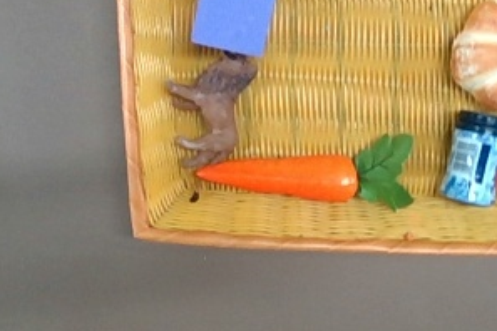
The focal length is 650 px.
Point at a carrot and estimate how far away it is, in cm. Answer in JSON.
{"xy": [330, 179], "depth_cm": 57.2}
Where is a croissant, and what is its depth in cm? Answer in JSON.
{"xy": [489, 67], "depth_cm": 53.7}
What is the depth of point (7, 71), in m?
0.599
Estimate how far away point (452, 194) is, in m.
0.562
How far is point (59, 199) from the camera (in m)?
0.616
